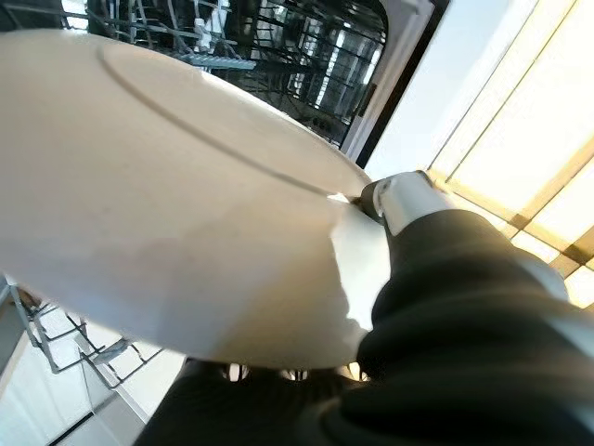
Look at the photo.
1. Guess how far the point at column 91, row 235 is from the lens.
Around 70 millimetres.
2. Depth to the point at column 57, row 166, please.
Estimated at 72 millimetres.
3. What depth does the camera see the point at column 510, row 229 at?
About 753 millimetres from the camera.
